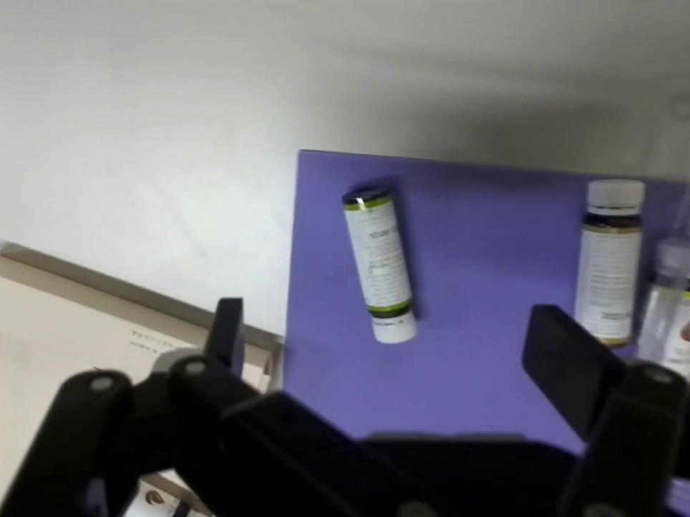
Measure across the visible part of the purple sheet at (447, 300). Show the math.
Actual size ≈ 15.0 cm
Opposite edges: (289, 290), (571, 308)
Size in pixels = √((571 − 289)² + (308 − 290)²) = 283 px
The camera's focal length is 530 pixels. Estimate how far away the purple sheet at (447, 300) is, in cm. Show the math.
Depth = focal length × actual size ÷ size in pixels = 530 × 15.0 ÷ 283 = 28.1 cm
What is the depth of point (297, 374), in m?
0.32
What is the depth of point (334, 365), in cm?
30.9
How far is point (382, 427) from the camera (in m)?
0.32
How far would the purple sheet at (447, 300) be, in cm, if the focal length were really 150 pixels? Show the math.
Depth = focal length × actual size ÷ size in pixels = 150 × 15.0 ÷ 283 = 8.0 cm
